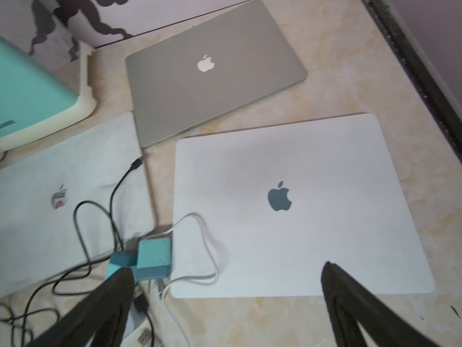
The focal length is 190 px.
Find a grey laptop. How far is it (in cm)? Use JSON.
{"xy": [238, 44], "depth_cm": 36.9}
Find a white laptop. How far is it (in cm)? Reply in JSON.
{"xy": [294, 192], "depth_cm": 27.0}
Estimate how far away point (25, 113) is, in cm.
32.6
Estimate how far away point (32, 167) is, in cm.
35.8
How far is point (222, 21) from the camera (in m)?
0.395
